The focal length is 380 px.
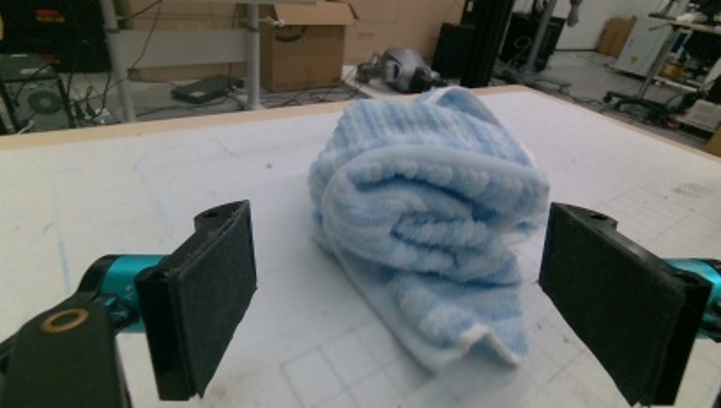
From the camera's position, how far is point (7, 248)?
8.17 inches

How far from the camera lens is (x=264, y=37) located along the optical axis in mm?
2284

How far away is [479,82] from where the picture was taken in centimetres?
146.9

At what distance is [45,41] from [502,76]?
301.9cm

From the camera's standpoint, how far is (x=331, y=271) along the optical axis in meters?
0.225

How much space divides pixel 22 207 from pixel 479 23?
4.889ft

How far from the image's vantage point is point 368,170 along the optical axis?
0.184m

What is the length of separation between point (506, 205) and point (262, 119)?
283 millimetres

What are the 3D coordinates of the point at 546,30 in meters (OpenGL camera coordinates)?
(1.608, 1.494, -3.289)

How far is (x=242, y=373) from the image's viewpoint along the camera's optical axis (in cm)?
16.5

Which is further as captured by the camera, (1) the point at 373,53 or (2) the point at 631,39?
(2) the point at 631,39

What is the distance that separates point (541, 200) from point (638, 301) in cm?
13.3

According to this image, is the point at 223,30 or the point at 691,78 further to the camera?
the point at 691,78

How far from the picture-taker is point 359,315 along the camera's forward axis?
200 mm

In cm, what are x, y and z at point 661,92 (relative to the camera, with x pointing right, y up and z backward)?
(250.9, 92.7, -316.7)

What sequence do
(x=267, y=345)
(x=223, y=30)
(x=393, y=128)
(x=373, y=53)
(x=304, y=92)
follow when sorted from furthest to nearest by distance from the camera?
(x=373, y=53) > (x=304, y=92) > (x=223, y=30) > (x=393, y=128) > (x=267, y=345)

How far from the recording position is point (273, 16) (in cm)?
217.4

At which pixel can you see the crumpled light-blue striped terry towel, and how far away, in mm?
(433,226), 197 mm
